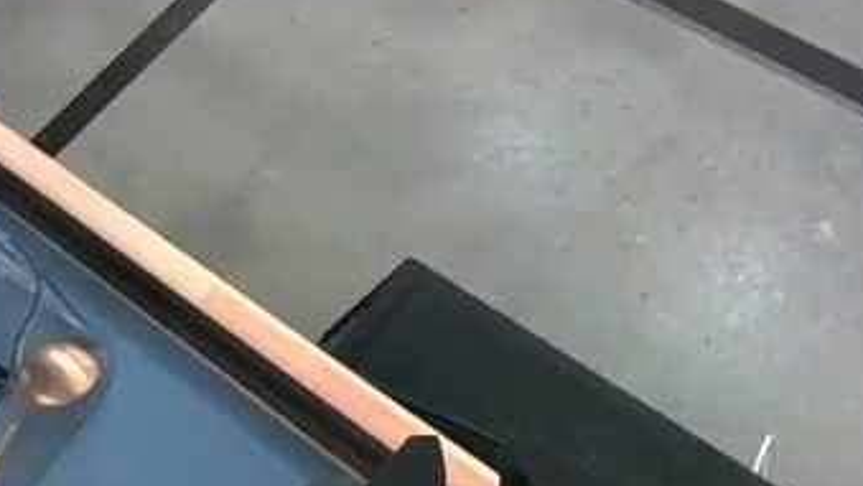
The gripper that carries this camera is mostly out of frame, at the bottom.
1. What distance is the gold spoon at pixel (59, 372) from the robot's fingertips? Reply in plain English.
Straight-line range from the fingertips to the gold spoon at pixel (59, 372): 439 mm.
